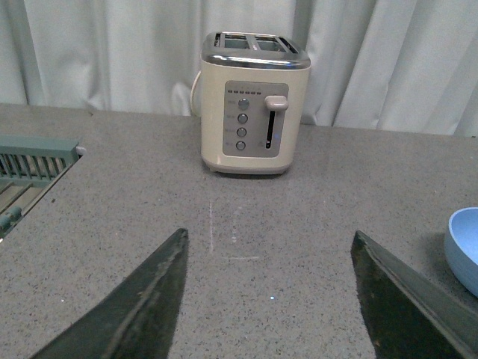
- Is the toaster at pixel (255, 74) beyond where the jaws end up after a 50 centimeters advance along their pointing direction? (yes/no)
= No
